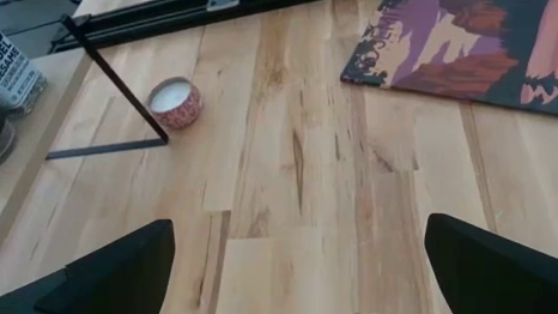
The spot at (315, 239) is at a depth of 34.2 centimetres.
From the spot at (355, 201) to the spot at (418, 148) it is 8.1 centimetres.
In camera coordinates, the spot at (149, 162) has a depth of 45.7 centimetres.
Looking through the camera, the spot at (253, 88) is about 48.5 centimetres away.
The spot at (355, 201) has a depth from the camera of 35.4 centimetres.
The vector from the spot at (511, 235) to the spot at (315, 239) has a length of 15.4 centimetres.
